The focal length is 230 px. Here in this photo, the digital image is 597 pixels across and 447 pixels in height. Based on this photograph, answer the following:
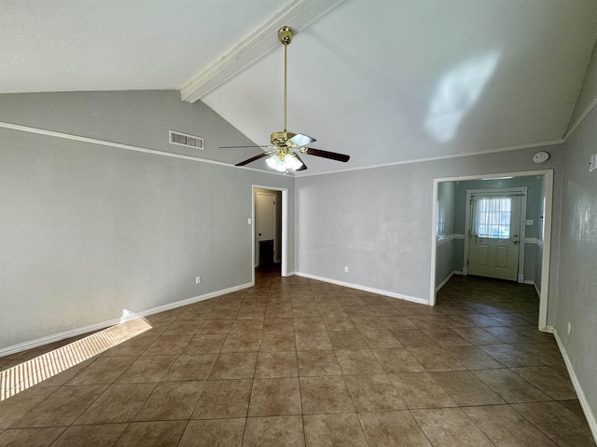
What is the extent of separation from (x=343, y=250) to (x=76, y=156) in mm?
4347

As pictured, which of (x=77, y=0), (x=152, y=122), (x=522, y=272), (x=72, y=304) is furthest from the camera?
(x=522, y=272)

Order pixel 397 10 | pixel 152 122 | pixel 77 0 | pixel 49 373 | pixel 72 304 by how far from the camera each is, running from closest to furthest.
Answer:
pixel 77 0, pixel 397 10, pixel 49 373, pixel 72 304, pixel 152 122

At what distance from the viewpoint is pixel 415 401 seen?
1.83 m

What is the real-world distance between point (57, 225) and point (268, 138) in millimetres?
3218

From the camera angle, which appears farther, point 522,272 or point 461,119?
point 522,272

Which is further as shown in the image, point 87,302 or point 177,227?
point 177,227

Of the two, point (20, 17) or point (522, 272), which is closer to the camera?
point (20, 17)

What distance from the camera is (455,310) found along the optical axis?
3.60 metres

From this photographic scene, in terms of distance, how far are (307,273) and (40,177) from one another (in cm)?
453

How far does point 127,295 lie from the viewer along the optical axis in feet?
10.5

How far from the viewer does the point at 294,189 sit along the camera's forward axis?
5.57 meters

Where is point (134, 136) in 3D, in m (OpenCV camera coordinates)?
(-2.25, -1.20, 3.18)

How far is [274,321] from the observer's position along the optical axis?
127 inches

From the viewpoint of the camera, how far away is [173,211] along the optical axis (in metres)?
3.59

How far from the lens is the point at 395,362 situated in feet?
7.64

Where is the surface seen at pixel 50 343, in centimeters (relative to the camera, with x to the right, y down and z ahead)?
(-283, 137, 265)

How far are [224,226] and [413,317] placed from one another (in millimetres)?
3417

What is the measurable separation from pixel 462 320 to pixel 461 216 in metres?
3.42

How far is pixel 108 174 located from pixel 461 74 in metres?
4.15

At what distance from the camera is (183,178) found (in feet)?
12.0

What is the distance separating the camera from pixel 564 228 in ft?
8.48

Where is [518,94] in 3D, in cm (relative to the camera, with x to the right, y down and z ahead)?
(222, -130, 234)
